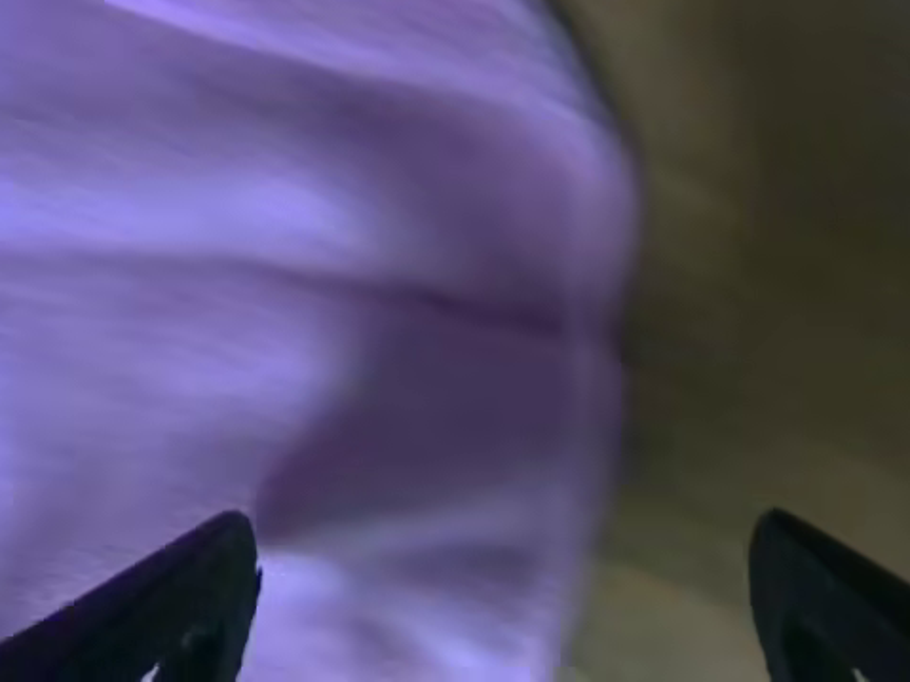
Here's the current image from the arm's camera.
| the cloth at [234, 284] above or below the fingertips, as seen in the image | above |
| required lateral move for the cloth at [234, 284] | left |
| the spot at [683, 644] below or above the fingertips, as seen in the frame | below |
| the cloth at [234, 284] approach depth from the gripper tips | 0.041 m |
